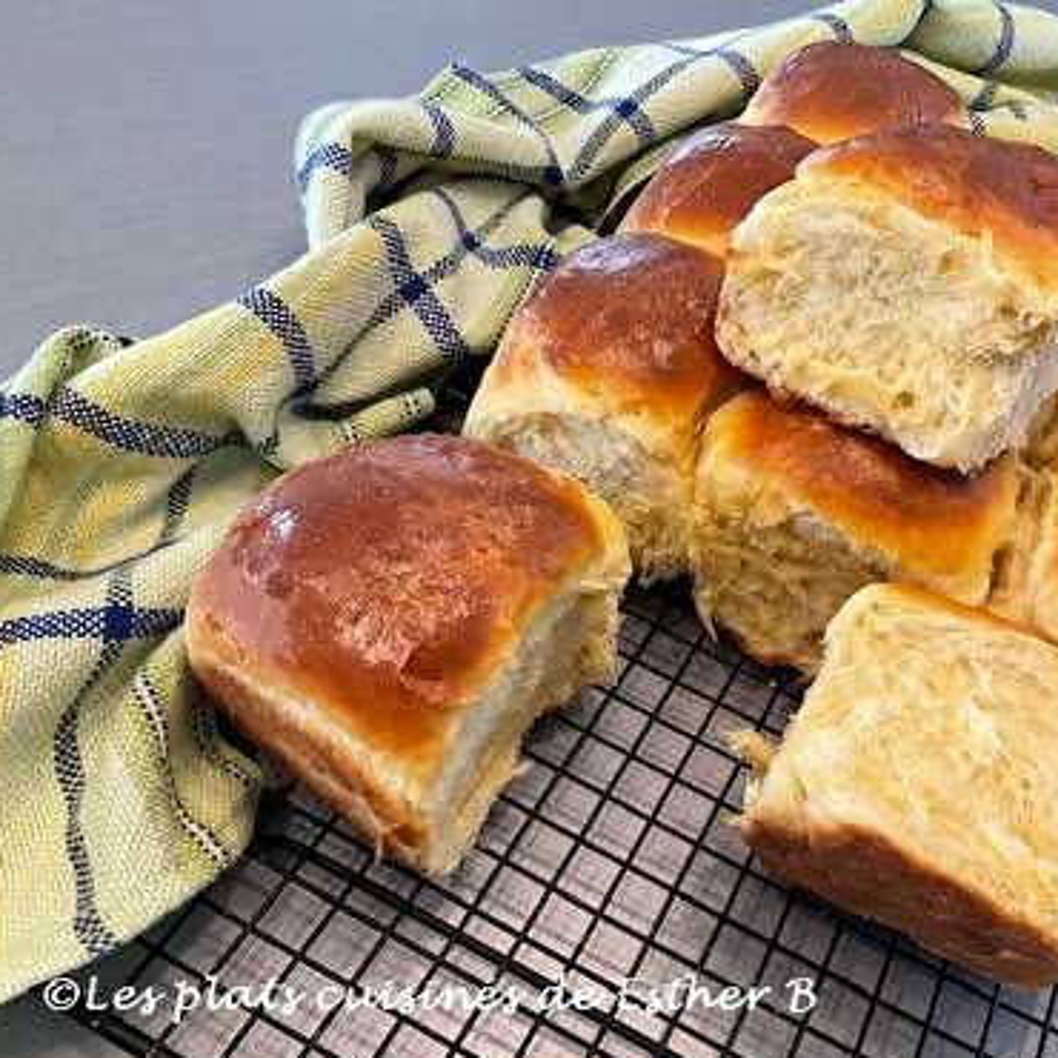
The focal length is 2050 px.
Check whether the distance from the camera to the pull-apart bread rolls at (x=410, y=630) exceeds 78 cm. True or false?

False

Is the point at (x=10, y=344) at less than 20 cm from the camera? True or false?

False

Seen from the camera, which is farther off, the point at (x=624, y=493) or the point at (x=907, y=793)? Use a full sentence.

In terms of distance to the camera, between the point at (x=624, y=493) and the point at (x=907, y=793) the larger belongs to the point at (x=624, y=493).

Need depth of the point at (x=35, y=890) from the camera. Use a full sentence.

The point at (x=35, y=890) lies at roughly 37.2 cm from the camera.

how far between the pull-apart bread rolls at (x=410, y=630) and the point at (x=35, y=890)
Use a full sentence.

The pull-apart bread rolls at (x=410, y=630) and the point at (x=35, y=890) sit about 8.3 cm from each other.

